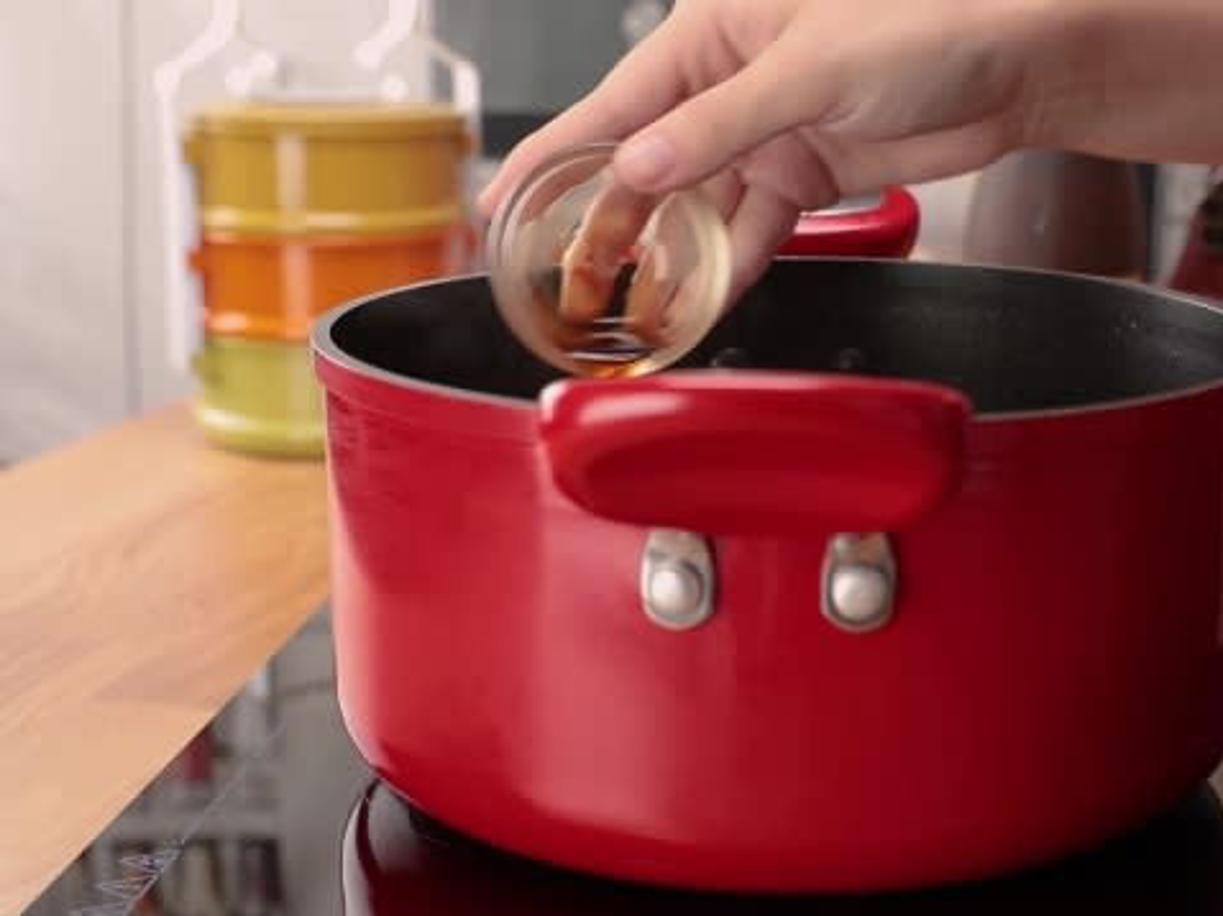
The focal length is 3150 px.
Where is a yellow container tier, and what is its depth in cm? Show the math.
Pixel: (328, 167)
Endpoints: (190, 165), (466, 167)
Apparent size = sqrt((466 - 190)^2 + (167 - 165)^2) = 276 px
Real size ≈ 12.0 cm
Depth = focal length * real size / apparent size = 3150 * 12.0 / 276 = 137.0 cm
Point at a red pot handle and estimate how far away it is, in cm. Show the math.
Pixel: (756, 449)
Endpoints: (546, 443), (960, 454)
Apparent size = sqrt((960 - 546)^2 + (454 - 443)^2) = 414 px
Real size ≈ 9.4 cm
Depth = focal length * real size / apparent size = 3150 * 9.4 / 414 = 71.5 cm
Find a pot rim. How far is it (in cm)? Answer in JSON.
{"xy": [518, 402], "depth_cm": 76.7}
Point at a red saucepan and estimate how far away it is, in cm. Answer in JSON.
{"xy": [799, 574], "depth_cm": 75.7}
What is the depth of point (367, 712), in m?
0.833
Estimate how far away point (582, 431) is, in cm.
71.4
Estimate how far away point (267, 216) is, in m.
1.360
